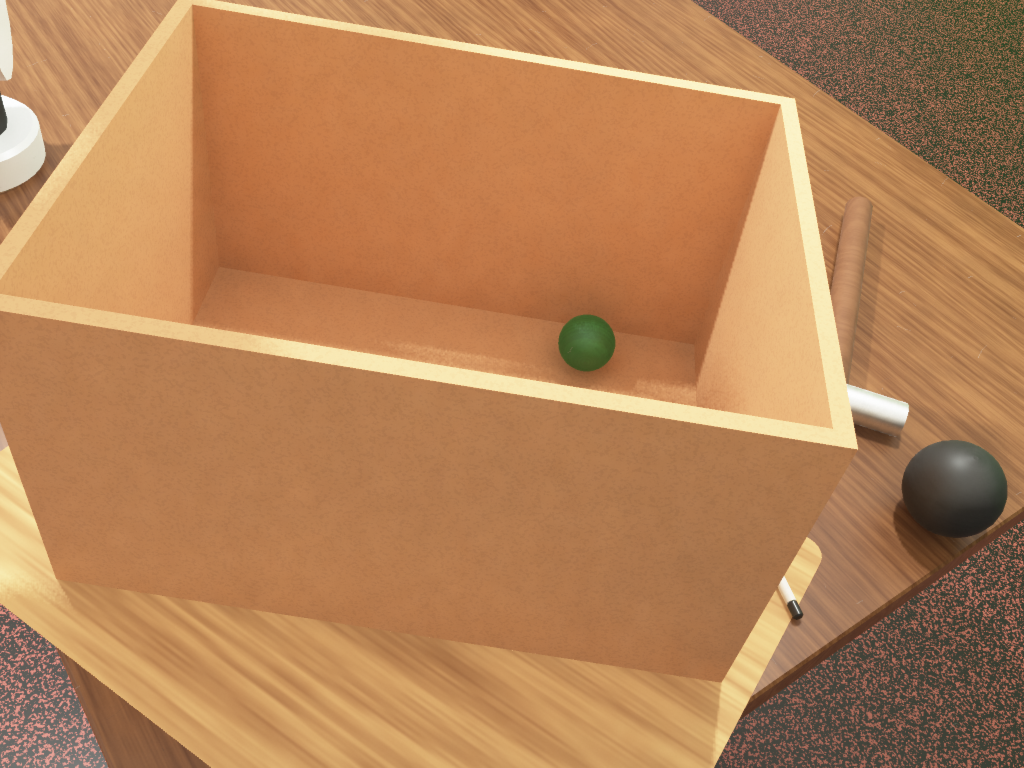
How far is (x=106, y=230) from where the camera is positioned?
0.57 meters

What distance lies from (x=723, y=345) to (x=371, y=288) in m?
0.28

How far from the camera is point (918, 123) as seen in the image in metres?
2.56

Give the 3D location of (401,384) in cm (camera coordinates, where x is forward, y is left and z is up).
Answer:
(45.2, 4.9, 0.0)

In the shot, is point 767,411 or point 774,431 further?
point 767,411

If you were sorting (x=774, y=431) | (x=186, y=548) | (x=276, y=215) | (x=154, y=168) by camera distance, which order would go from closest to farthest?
(x=774, y=431) → (x=186, y=548) → (x=154, y=168) → (x=276, y=215)

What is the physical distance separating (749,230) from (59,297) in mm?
427

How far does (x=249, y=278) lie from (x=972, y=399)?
1.904ft

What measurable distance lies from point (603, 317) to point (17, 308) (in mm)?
456

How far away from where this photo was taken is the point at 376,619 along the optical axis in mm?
598

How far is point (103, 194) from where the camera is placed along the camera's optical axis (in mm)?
554

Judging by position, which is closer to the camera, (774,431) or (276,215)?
(774,431)

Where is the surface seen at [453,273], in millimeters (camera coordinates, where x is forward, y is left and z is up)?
(782, 45, 85)

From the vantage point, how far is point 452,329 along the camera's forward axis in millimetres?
786

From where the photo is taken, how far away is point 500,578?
55.4cm

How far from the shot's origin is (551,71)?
2.142 feet

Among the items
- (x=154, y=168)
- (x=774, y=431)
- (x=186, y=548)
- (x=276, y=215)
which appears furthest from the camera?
(x=276, y=215)

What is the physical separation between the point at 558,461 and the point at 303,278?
1.280 ft

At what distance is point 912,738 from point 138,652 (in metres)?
1.17

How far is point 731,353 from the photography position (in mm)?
678

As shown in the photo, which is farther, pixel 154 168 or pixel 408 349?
pixel 408 349

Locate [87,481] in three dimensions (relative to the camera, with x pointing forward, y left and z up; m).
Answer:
(0.528, 0.220, -0.051)

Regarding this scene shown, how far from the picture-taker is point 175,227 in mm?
681
